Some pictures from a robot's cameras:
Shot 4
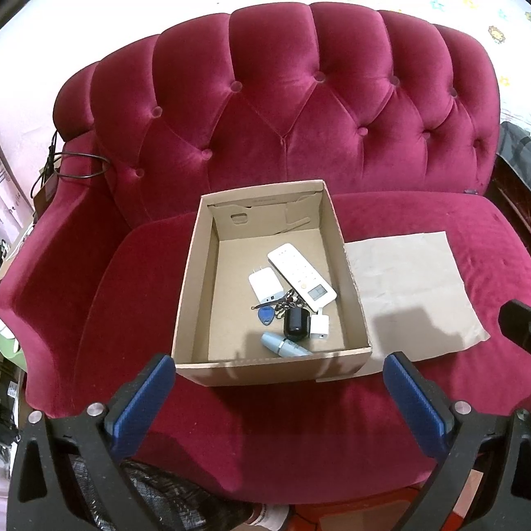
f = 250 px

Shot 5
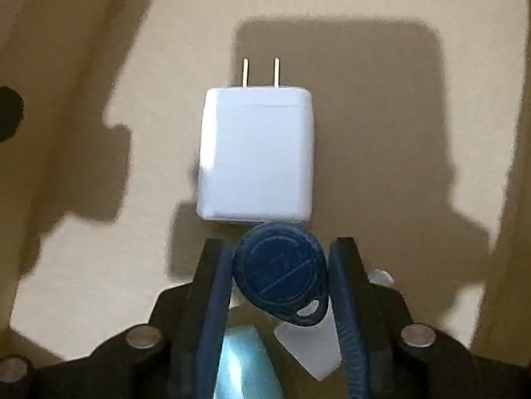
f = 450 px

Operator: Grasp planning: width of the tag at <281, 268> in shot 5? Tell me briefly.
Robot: Edge to edge, the tag at <281, 268> in shot 5 spans 2.5 cm.
